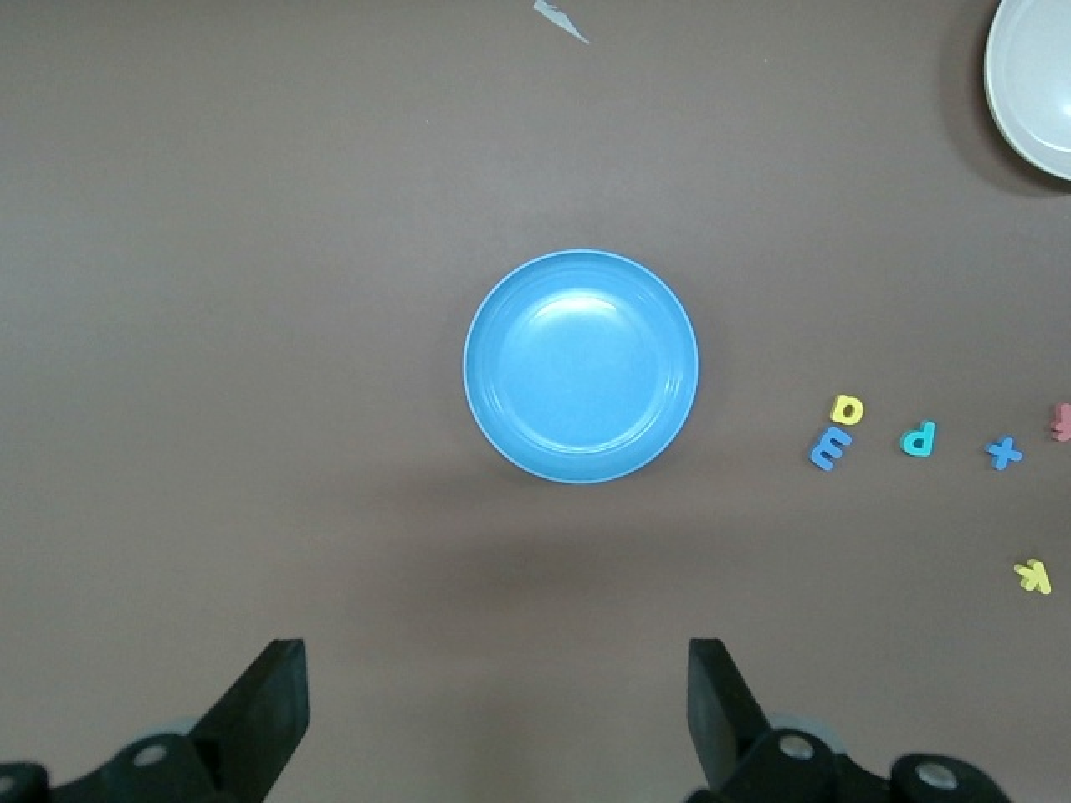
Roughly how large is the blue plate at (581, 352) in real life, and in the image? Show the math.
Real size: about 19.6 cm
Edge pixels: (581, 250), (581, 482)
Apparent size = 482 - 250 = 232 px
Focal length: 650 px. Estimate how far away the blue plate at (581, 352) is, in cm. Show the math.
Distance = focal length * real size / apparent size = 650 * 19.6 / 232 = 54.9 cm
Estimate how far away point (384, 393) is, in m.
0.576
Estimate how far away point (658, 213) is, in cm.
55.0
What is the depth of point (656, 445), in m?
0.555
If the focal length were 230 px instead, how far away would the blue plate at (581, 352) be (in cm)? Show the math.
Distance = focal length * real size / apparent size = 230 * 19.6 / 232 = 19.4 cm
